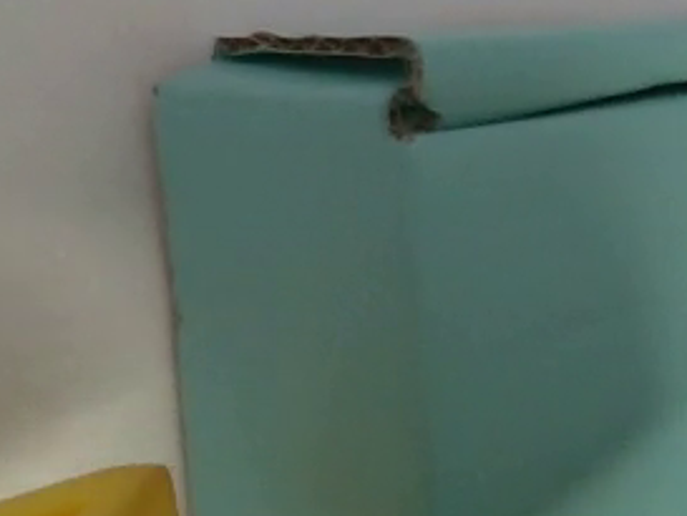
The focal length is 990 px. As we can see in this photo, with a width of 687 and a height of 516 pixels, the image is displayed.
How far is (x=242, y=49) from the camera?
11.2 centimetres

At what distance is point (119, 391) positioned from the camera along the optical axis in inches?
4.52

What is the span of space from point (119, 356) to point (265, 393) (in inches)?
0.77

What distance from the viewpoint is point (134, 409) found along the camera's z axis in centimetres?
11.6

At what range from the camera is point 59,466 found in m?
0.113

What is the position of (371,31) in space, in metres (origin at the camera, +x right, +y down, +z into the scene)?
(0.004, -0.029, 0.124)

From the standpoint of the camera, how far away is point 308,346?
96 mm

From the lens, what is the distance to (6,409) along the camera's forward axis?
0.357 ft

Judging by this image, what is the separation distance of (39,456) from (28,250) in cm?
2.2

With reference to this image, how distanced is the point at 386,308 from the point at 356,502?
2.0 cm

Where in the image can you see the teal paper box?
(658, 348)

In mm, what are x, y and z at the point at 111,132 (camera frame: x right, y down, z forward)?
(-25, -14, 109)

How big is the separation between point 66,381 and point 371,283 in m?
0.042

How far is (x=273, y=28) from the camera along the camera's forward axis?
117 millimetres

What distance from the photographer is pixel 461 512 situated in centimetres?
9.0
